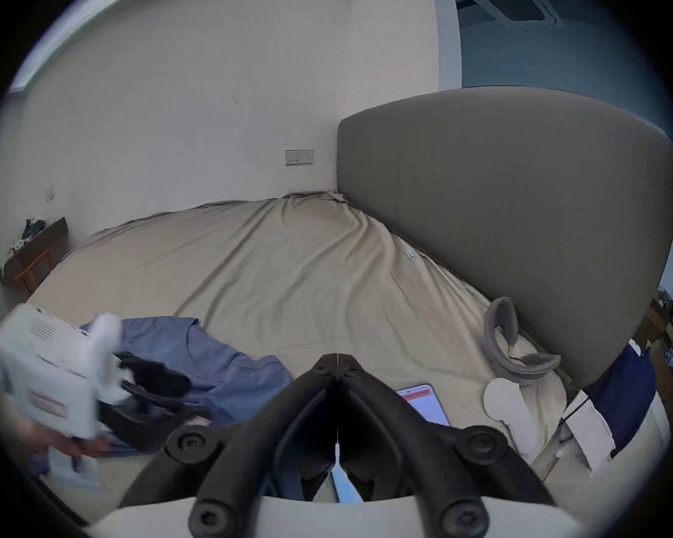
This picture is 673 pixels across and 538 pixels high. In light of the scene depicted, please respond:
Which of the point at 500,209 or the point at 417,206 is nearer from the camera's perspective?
the point at 500,209

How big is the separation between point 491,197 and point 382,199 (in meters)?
0.490

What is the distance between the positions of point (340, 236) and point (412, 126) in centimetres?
44.2

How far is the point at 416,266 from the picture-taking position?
0.558 meters

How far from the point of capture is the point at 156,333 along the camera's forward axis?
0.299m

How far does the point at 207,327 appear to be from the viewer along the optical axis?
344mm

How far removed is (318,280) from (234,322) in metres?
0.213

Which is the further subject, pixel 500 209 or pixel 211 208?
pixel 211 208

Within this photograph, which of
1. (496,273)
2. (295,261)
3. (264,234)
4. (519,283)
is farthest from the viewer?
(264,234)

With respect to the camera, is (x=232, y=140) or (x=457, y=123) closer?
(x=457, y=123)

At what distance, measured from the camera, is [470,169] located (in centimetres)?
39.3

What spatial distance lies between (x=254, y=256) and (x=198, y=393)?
0.424m

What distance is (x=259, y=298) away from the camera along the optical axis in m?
0.427

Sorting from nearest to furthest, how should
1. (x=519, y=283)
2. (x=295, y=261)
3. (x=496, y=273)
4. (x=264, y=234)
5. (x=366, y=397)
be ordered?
(x=366, y=397) < (x=519, y=283) < (x=496, y=273) < (x=295, y=261) < (x=264, y=234)

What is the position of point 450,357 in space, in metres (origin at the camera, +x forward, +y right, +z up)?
(0.305, 0.194, -0.150)

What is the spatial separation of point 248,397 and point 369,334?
0.222m

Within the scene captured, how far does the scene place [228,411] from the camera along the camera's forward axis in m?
0.210

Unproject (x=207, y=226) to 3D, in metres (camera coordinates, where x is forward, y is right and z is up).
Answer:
(0.812, -0.573, 0.188)

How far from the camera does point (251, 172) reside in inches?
45.20

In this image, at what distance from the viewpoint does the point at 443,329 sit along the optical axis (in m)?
0.360

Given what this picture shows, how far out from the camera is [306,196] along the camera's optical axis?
1.287 m

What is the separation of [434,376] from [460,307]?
19.3 cm

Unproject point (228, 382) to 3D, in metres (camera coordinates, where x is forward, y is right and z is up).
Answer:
(0.249, -0.156, -0.163)
